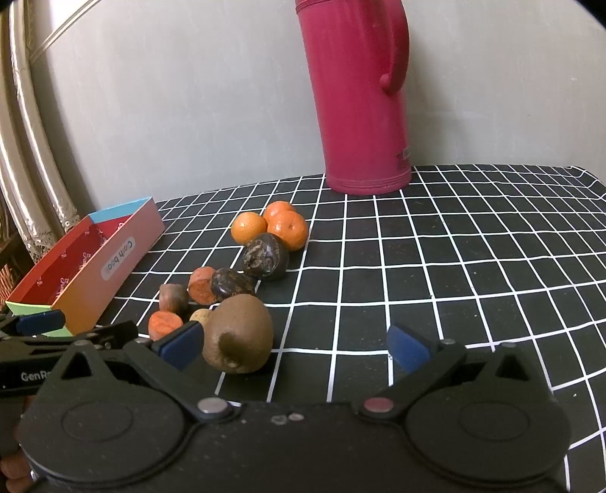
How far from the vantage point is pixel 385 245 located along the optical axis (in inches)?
10.84

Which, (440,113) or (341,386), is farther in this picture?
(440,113)

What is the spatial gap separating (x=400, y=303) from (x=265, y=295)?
11.7cm

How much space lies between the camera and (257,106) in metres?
0.443

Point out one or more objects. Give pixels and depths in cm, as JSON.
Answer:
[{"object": "kiwi", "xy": [239, 334], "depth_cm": 16.6}, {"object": "checked cloth", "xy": [474, 266], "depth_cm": 22.2}]

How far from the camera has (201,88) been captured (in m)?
0.432

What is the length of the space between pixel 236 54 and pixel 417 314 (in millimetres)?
482

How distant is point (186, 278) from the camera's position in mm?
297

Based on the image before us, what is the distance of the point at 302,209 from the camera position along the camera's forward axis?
373mm

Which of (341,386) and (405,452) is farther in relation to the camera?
(341,386)

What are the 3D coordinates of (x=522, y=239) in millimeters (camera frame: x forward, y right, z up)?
(231, 246, 20)

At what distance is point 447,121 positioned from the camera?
1.277 feet

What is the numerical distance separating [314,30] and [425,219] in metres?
0.274

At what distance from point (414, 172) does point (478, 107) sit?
7.19 inches

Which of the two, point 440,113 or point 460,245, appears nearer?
point 460,245

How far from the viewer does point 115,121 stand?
486 mm

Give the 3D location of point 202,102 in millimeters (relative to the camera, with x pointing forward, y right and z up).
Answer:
(449, -174, 291)

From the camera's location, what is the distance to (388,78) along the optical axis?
267 mm
